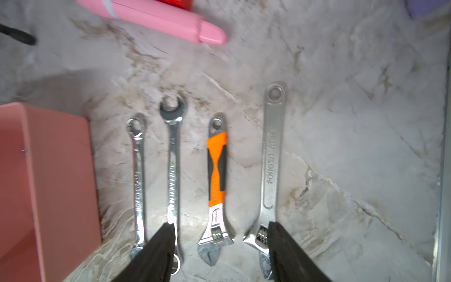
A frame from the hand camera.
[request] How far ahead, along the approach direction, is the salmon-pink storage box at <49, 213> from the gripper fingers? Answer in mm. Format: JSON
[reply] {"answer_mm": 81}
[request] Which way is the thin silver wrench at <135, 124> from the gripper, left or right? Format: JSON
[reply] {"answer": "left"}
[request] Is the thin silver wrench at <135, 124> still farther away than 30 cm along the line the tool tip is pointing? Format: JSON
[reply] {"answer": false}
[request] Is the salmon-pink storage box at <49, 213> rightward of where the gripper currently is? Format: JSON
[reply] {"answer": false}
